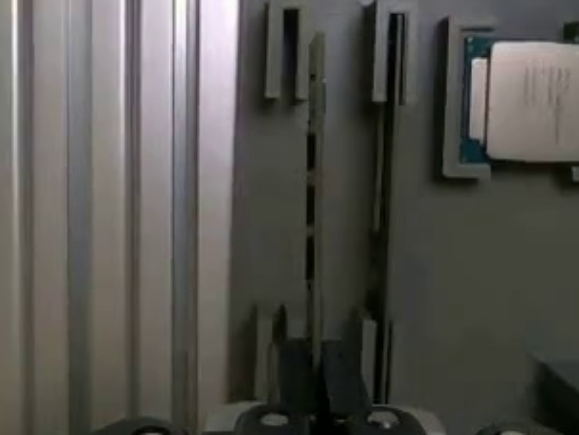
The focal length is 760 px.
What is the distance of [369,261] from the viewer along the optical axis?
0.282m

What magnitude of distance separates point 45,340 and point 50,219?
45 mm

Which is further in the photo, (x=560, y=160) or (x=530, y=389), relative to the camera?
(x=530, y=389)

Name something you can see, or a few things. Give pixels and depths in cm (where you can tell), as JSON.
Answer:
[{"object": "processor chip", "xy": [537, 104], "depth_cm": 26.7}, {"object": "grey fixture plate", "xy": [441, 311], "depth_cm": 28.7}, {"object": "ram", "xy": [311, 196]}]

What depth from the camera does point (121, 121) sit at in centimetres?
27.7

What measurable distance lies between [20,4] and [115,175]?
0.239 ft

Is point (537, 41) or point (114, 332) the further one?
point (114, 332)

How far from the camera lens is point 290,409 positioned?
119 millimetres

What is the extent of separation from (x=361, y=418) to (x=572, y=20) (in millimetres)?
214

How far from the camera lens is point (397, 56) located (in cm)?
25.3

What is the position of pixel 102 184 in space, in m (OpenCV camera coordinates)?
(-0.070, -0.012, 0.279)

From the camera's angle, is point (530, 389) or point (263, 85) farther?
point (530, 389)

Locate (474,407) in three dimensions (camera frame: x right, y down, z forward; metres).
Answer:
(0.069, 0.070, 0.293)

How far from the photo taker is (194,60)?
278 mm

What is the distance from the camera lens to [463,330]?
0.289 meters

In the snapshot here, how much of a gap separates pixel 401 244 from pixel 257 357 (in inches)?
2.63

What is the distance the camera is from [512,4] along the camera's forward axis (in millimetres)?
276

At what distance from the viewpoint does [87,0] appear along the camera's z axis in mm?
272
